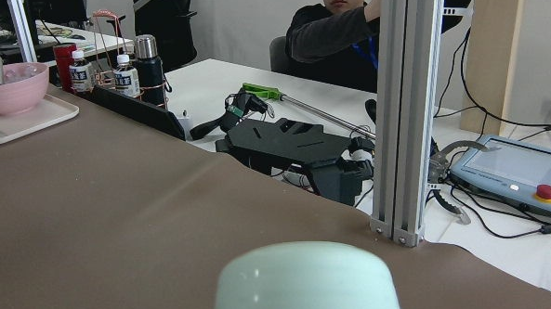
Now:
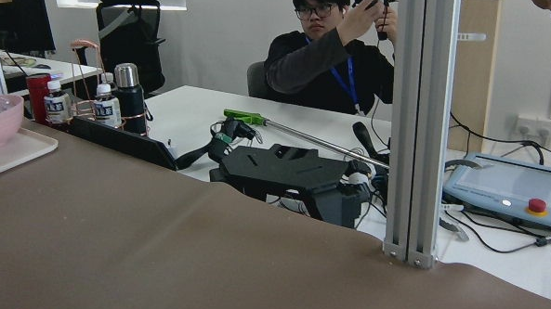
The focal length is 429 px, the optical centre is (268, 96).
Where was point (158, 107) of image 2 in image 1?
[180, 79]
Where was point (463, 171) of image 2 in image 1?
[473, 153]
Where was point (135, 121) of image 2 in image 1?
[153, 91]
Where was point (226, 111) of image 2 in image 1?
[244, 85]
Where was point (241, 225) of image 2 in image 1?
[237, 194]
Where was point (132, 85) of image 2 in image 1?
[150, 56]
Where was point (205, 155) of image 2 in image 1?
[218, 127]
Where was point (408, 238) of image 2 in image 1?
[393, 215]
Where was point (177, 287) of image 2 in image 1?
[169, 249]
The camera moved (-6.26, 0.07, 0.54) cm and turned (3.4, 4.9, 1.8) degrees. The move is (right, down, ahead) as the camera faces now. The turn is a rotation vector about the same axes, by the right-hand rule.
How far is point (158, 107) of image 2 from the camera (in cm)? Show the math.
Same point in image 1: (180, 79)
Lens distortion: small
Without the rotation = (180, 79) rotated by (-3.4, -4.9, -1.8) degrees = (141, 108)
Shift in x = 141 − 158 = -17 px
Pixels from centre = 141 − 268 = -127 px
Depth = (focal length × move right − pixels from centre × move ahead) ÷ shift = (429 × (-6.26) − (-127) × 0.54) ÷ (-17) = (-2685.54 − (-68.58)) ÷ (-17) = -2616.96 ÷ (-17) = 153.9 cm
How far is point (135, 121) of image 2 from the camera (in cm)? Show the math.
Same point in image 1: (153, 91)
Lens distortion: small
Without the rotation = (153, 91) rotated by (-3.4, -4.9, -1.8) degrees = (113, 121)
Shift in x = 113 − 135 = -22 px
Pixels from centre = 113 − 268 = -155 px
Depth = (focal length × move right − pixels from centre × move ahead) ÷ shift = (429 × (-6.26) − (-155) × 0.54) ÷ (-22) = (-2685.54 − (-83.7)) ÷ (-22) = -2601.84 ÷ (-22) = 118.3 cm
